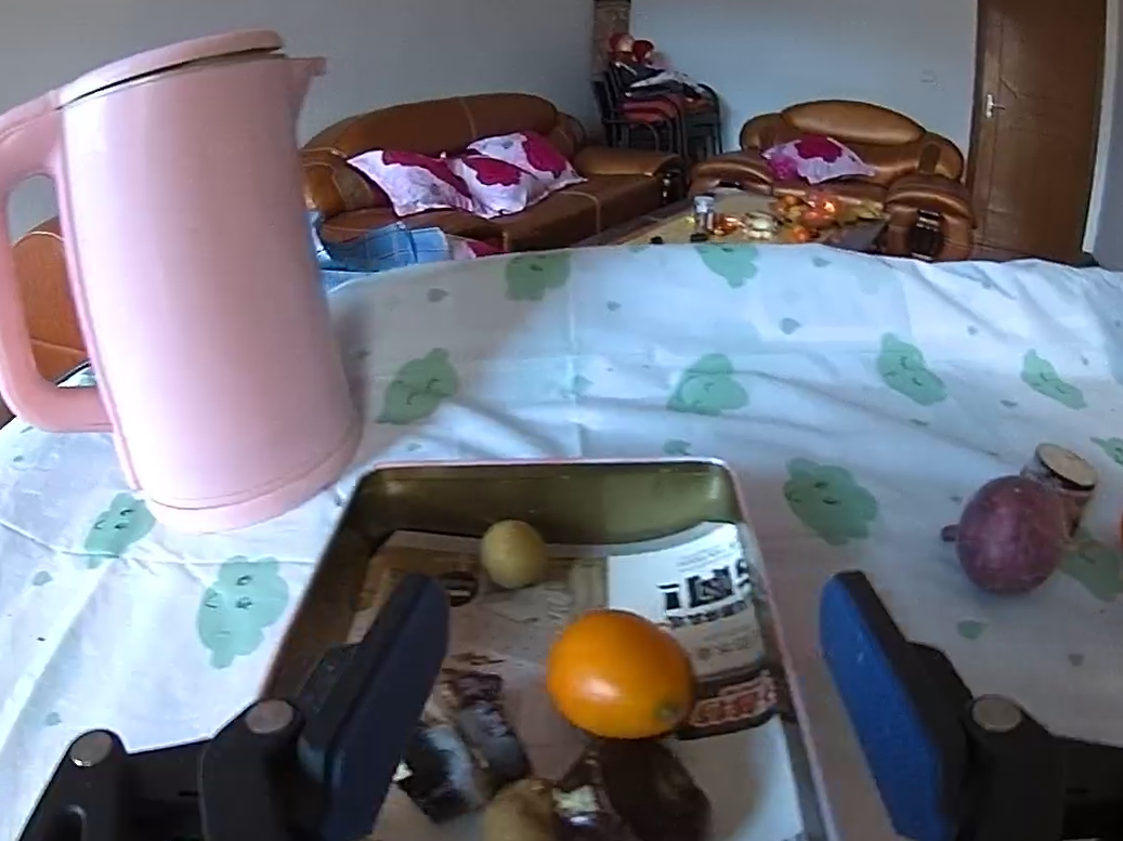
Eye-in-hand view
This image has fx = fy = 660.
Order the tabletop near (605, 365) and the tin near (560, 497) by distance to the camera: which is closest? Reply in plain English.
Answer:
Going with the tin.
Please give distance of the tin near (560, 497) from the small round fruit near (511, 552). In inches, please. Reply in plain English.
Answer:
I get 1.2 in.
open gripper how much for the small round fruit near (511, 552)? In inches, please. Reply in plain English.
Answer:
About 1.0 in, judging by the image.
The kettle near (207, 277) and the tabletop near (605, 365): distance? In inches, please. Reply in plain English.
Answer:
I'd say 9.3 in.
